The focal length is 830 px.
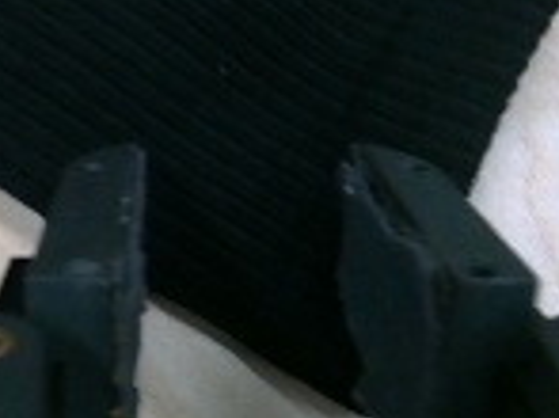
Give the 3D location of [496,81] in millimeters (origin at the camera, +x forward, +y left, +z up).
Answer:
(113, -28, 17)

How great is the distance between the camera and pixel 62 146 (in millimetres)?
98

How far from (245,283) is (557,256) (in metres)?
0.054

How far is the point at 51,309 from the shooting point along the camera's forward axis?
0.067m

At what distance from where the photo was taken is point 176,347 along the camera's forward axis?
0.338ft

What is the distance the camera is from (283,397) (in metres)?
0.112

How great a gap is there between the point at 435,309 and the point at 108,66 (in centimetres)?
5.2

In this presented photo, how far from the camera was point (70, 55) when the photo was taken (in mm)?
101

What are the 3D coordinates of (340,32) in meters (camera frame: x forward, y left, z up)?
(0.114, -0.008, 0.024)

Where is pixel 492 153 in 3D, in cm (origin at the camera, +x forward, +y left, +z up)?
(12.2, -3.0, 0.8)

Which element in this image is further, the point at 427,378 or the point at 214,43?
the point at 214,43

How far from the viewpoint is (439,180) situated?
9.1 cm

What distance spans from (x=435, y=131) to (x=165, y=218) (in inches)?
1.43

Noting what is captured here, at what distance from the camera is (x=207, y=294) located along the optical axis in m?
0.097

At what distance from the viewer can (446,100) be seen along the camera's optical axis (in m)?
0.110

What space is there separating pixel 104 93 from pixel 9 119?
0.012 meters

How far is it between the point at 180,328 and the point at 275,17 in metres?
0.044

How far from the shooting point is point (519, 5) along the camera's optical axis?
0.119 metres

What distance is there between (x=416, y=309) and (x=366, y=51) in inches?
1.86
